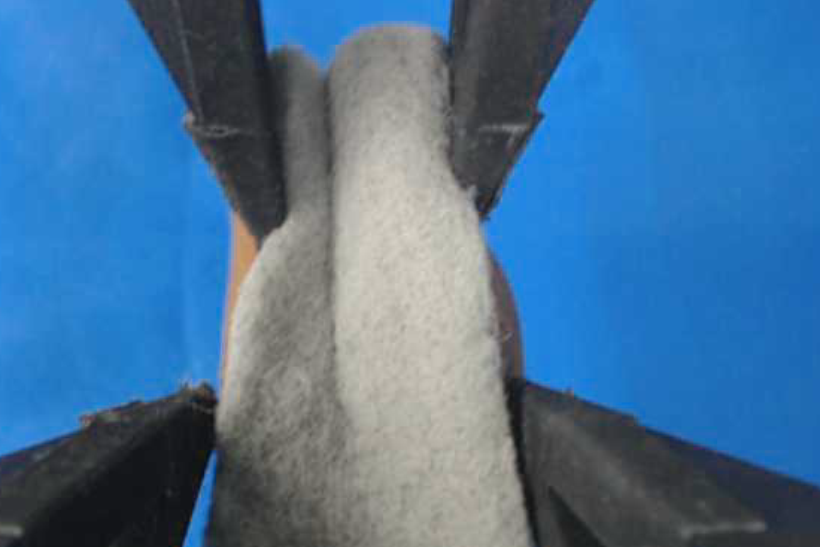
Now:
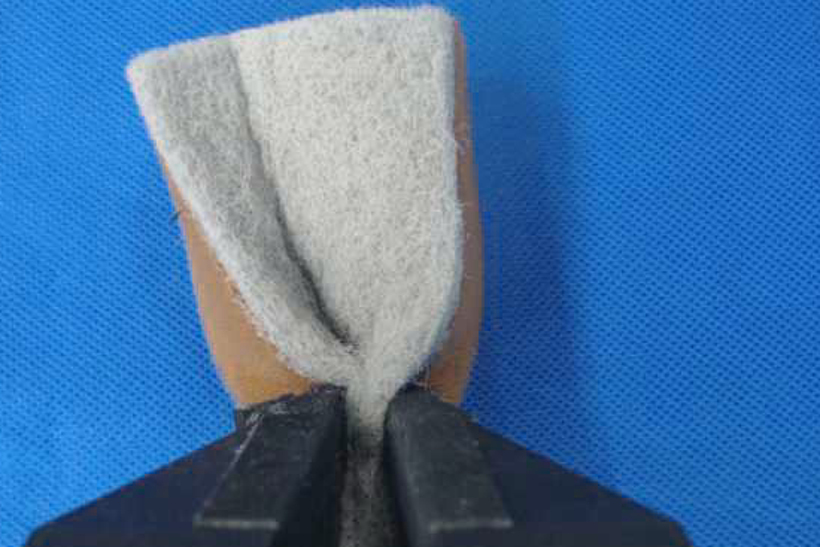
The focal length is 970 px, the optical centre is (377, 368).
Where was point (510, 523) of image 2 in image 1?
on the gripper
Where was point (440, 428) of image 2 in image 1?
on the gripper
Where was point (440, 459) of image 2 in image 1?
on the gripper
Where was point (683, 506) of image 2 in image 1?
out of view
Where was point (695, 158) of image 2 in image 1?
out of view
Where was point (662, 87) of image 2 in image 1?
out of view
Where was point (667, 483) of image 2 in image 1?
out of view
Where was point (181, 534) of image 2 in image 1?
on the gripper
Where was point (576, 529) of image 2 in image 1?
on the gripper
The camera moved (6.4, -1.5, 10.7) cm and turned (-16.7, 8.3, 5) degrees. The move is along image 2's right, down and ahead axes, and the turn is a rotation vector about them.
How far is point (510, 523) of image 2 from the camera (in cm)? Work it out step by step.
In image 1: it moves with the camera, so can't triangulate
Depth ≈ 8.4 cm
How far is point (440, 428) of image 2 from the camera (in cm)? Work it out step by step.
In image 1: it moves with the camera, so can't triangulate
Depth ≈ 11.4 cm
